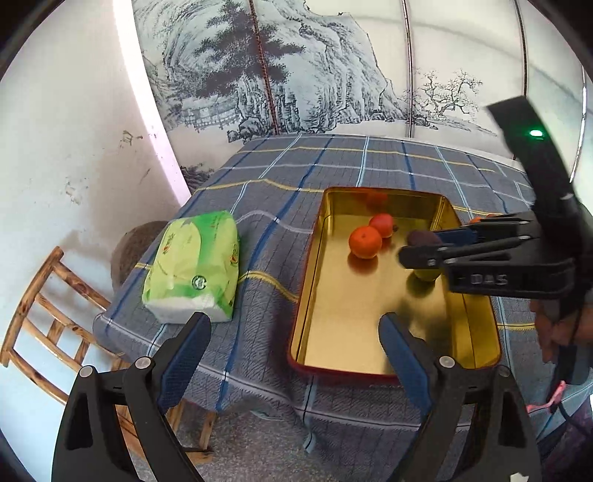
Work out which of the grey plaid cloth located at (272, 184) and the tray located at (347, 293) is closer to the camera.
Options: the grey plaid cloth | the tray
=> the tray
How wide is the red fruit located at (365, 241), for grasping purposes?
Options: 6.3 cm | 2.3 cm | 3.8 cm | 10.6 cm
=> 3.8 cm
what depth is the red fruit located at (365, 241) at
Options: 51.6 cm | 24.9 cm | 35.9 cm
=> 24.9 cm
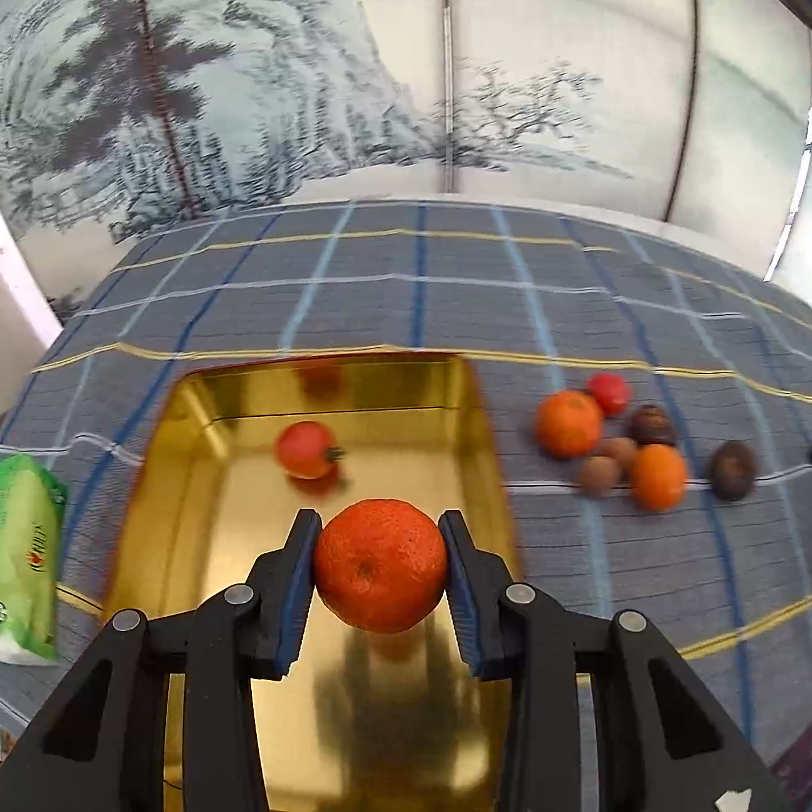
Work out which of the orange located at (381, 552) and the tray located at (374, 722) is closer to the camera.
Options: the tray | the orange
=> the orange
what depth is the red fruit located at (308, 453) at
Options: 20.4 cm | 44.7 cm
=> 20.4 cm
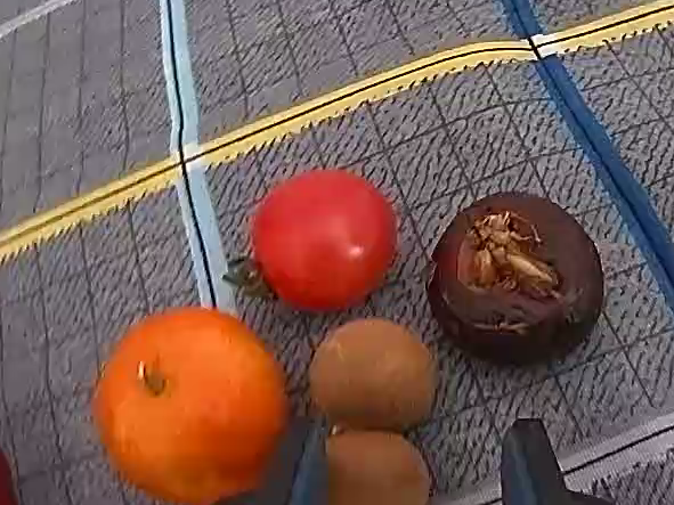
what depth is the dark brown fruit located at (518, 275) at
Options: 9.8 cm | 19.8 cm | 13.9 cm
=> 13.9 cm
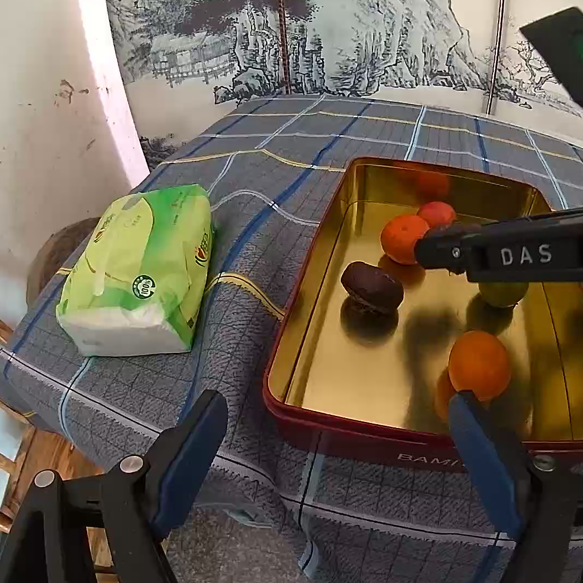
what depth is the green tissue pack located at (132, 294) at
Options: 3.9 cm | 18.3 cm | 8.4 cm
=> 18.3 cm
